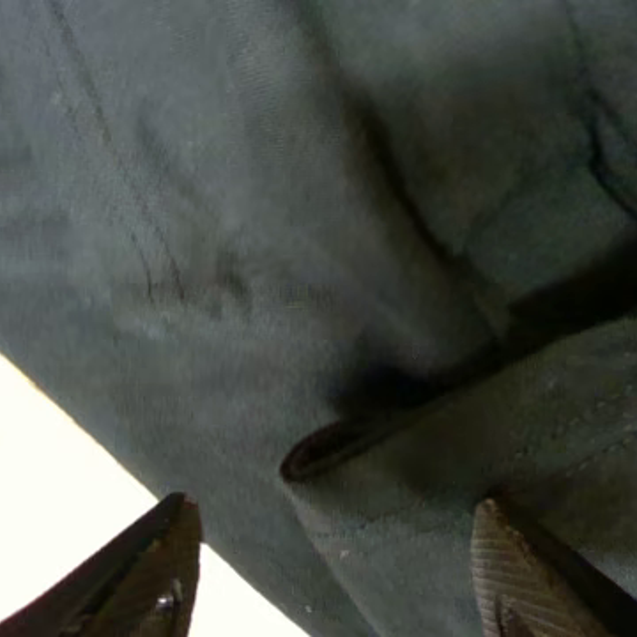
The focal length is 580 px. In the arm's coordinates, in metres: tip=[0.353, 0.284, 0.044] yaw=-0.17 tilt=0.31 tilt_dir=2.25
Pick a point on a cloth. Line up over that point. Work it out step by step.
Cloth: pixel (275, 211)
Spot straight below the gripper: (352, 484)
Offset right in the picture ~ -0.023 m
Offset up in the picture ~ 0.050 m
Picture right, in the arm's axes = (cos(yaw), sin(yaw)) = (cos(-0.17), sin(-0.17)) = (0.986, -0.169)
Picture up, in the arm's axes = (-sin(yaw), cos(yaw)) = (0.169, 0.986)
Move = offset right * picture right + offset up * picture up = -0.023 * (0.986, -0.169) + 0.050 * (0.169, 0.986) = (-0.014, 0.053) m
New position = tip + move = (0.353, 0.284) + (-0.014, 0.053) = (0.339, 0.337) m
Length of the move = sqrt((-0.014)**2 + 0.053**2) = 0.055 m
Already lined up (within 0.02 m)? 0.055 >= 0.02, so no
